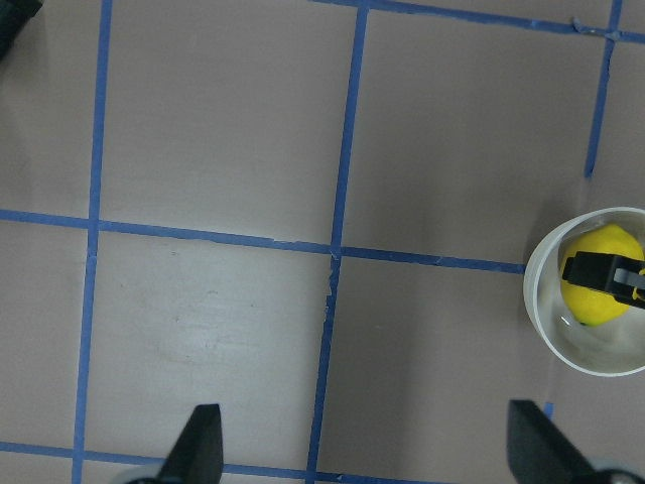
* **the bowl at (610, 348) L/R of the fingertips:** Right.
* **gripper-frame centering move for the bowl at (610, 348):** 26.1 cm right, 7.6 cm down.
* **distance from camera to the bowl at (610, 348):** 45.0 cm.
